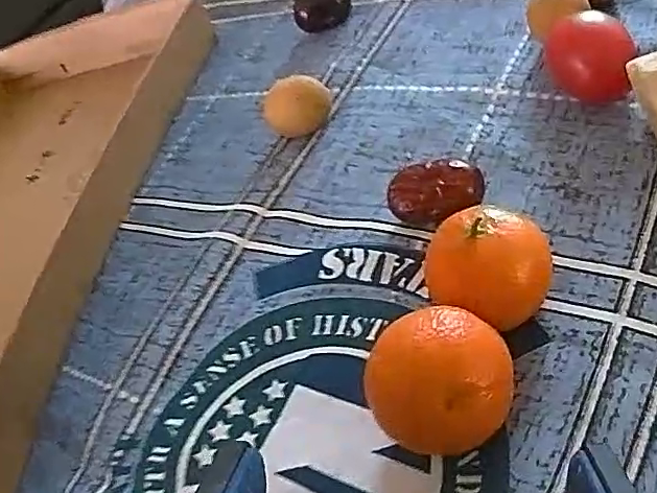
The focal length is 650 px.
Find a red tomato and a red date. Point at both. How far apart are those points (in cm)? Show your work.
Red tomato: pixel (589, 48), depth ≈ 20.0 cm
Red date: pixel (432, 189), depth ≈ 19.9 cm
Difference across the image ≈ 7.3 cm
Depth difference = 20.0 - 19.9 = 0.1 cm
Total distance = √(difference across the image² + depth difference²) = √(7.3² + 0.1²) = 7.3 cm
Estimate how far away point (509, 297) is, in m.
0.162
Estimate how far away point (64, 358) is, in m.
0.237
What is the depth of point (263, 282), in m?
0.220
